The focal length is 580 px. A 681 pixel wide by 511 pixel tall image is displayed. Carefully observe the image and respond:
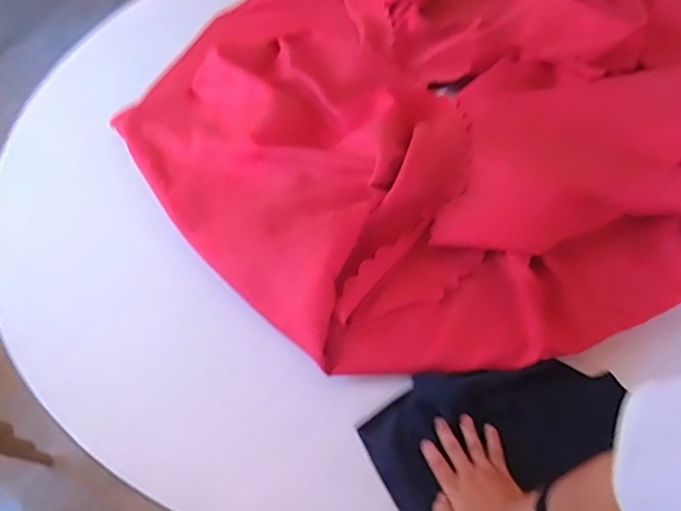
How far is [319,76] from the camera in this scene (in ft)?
3.891

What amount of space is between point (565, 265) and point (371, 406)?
1.136 ft

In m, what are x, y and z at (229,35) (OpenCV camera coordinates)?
(-0.237, -0.476, 1.285)

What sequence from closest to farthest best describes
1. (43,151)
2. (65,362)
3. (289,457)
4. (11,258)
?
(289,457)
(65,362)
(11,258)
(43,151)

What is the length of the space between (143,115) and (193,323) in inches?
18.82

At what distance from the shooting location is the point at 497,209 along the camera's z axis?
2.933 ft

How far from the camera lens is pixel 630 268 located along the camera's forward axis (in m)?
0.820

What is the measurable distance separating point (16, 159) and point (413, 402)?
891mm

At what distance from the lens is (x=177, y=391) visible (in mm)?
870

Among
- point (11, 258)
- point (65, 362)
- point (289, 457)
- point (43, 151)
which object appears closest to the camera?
point (289, 457)

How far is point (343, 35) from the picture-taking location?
4.102 feet

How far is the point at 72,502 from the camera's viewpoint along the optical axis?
1.547m

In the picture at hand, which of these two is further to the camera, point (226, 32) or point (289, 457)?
point (226, 32)

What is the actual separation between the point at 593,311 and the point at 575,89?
421 millimetres

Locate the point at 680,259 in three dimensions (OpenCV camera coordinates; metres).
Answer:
(0.496, 0.005, 0.810)

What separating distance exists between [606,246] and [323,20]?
0.800m

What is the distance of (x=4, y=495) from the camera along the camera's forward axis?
5.128 ft

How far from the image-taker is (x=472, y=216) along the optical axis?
0.914 meters

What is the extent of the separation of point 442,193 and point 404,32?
485mm

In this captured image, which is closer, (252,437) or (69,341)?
(252,437)

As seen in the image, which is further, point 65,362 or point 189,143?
point 189,143

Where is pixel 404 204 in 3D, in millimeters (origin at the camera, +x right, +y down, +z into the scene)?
(105, -81, 922)

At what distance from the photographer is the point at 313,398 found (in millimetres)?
812
